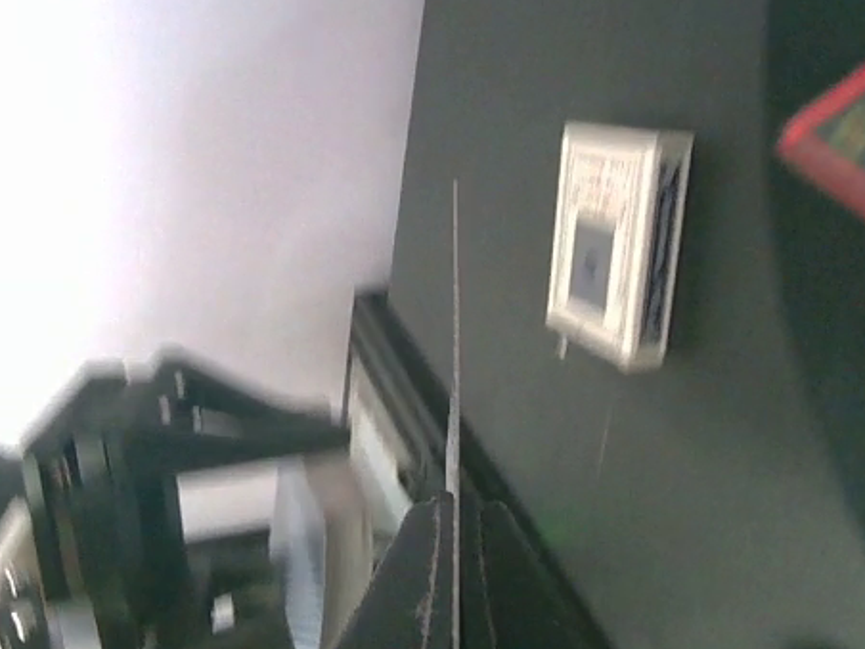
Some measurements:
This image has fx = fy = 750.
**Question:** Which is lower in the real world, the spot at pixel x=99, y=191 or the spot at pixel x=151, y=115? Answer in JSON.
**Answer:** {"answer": "spot at pixel x=151, y=115"}

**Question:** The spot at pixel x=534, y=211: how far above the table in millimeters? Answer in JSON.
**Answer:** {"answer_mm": 0}

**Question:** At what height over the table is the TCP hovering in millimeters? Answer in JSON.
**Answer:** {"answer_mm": 167}

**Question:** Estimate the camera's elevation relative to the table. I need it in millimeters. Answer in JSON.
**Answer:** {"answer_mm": 204}

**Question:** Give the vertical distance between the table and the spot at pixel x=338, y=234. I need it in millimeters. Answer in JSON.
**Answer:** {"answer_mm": 27}

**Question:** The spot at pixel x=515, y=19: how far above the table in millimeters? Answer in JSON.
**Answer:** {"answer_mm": 0}

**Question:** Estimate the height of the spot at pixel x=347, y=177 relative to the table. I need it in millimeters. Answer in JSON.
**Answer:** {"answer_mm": 24}

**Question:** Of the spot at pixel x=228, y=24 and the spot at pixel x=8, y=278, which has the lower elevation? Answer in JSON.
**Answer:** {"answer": "spot at pixel x=228, y=24"}

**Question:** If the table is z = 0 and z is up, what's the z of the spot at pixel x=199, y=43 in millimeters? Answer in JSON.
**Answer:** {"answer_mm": 147}

